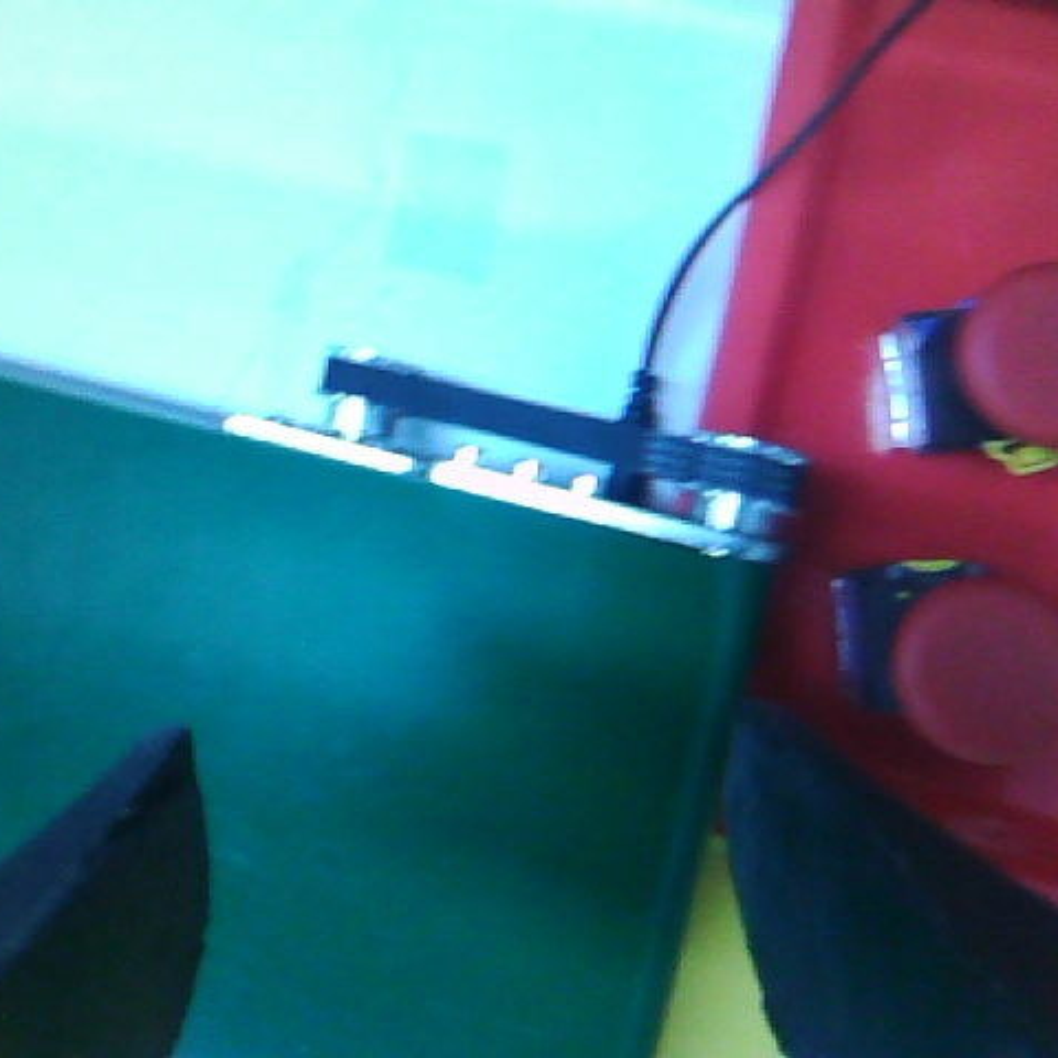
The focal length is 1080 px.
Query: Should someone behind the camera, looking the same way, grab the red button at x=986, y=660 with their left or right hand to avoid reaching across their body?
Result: Right.
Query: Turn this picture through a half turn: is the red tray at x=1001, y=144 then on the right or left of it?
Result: Left.
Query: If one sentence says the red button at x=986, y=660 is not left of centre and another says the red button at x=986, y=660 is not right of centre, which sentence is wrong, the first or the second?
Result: The second.
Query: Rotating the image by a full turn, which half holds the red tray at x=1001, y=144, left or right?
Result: Right.
